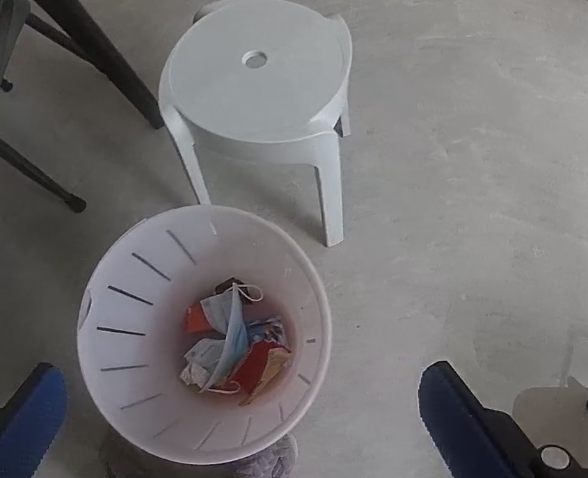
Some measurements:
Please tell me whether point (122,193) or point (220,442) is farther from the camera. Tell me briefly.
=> Farther: point (122,193)
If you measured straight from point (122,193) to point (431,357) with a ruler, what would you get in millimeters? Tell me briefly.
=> Looks like 825 mm.
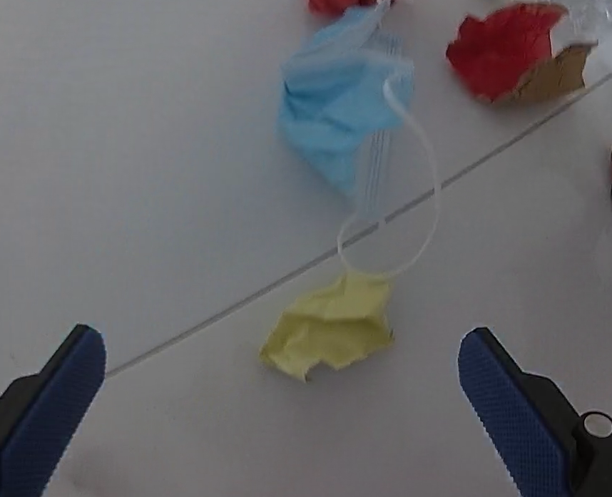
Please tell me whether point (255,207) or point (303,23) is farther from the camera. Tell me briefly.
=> Farther: point (303,23)
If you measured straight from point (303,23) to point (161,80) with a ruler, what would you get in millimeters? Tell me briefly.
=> Looks like 99 mm.
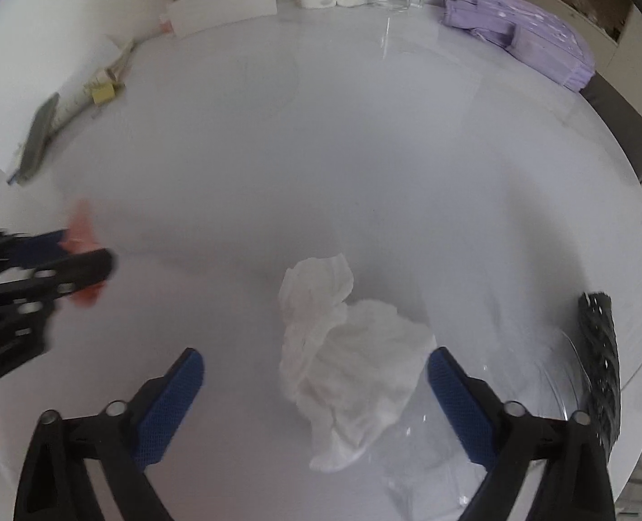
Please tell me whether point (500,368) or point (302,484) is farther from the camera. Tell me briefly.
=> Farther: point (500,368)
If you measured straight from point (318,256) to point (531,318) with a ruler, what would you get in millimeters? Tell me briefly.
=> Looks like 166 mm.
